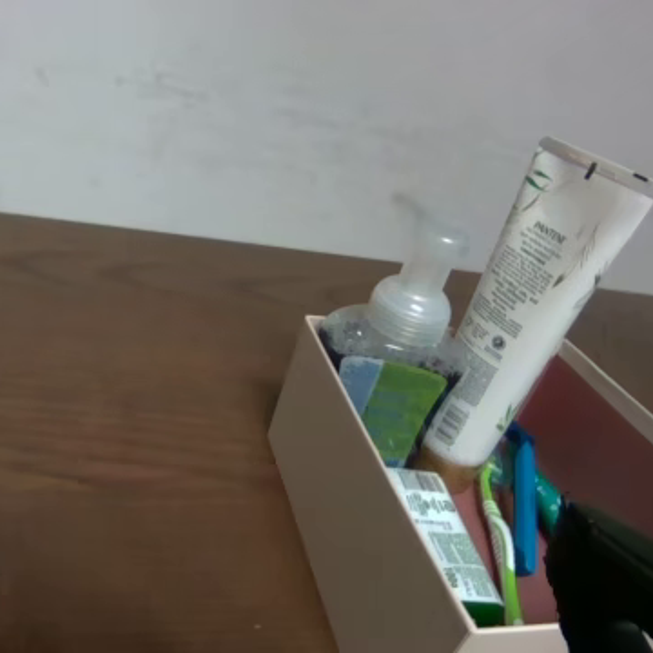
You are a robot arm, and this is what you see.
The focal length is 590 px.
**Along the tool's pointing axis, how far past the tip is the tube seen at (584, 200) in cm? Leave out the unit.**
21.3

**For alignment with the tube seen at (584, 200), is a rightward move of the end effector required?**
yes

